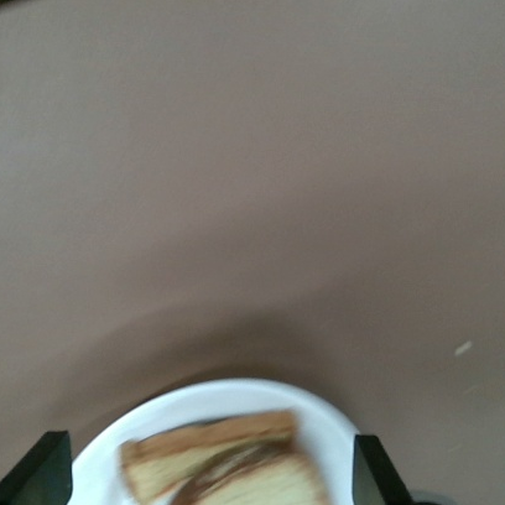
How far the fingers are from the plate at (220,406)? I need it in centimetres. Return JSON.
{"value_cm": 14.7}
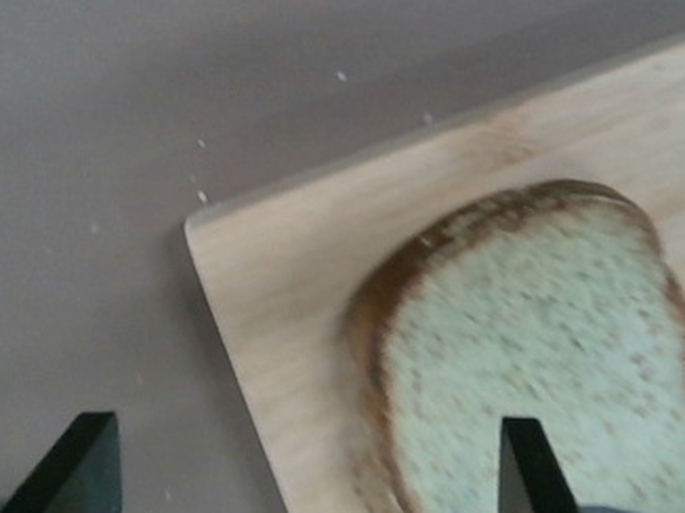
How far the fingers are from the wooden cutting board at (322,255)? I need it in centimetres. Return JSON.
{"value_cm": 8.4}
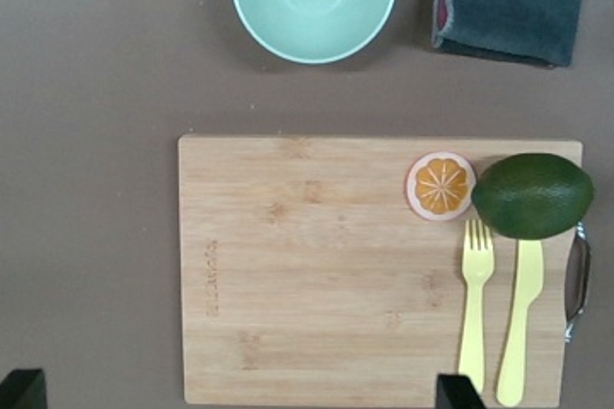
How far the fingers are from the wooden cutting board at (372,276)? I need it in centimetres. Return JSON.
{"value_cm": 40.6}
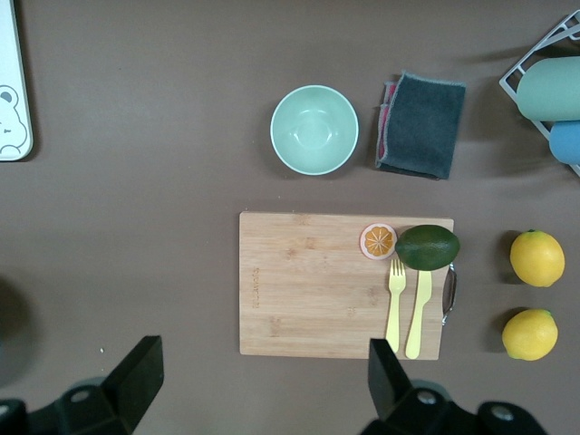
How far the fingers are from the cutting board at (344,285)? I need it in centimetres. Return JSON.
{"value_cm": 40.9}
